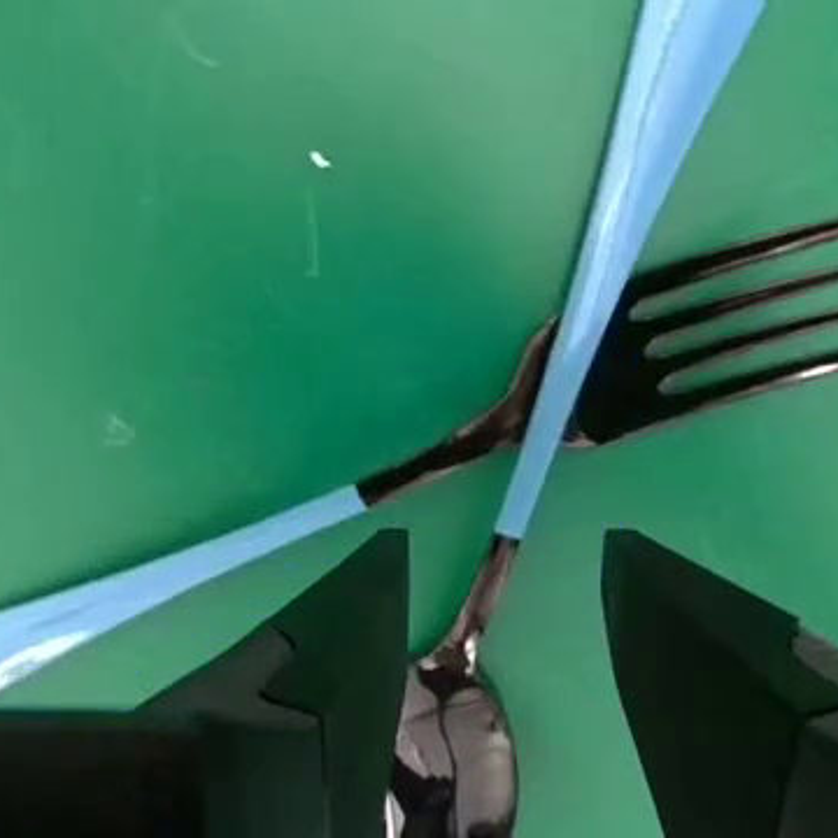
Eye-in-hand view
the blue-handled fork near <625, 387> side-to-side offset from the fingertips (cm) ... right: 2.1
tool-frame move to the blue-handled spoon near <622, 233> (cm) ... right: 1.9; up: 4.1; forward: 2.9
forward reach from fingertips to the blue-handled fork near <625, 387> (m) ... 0.026
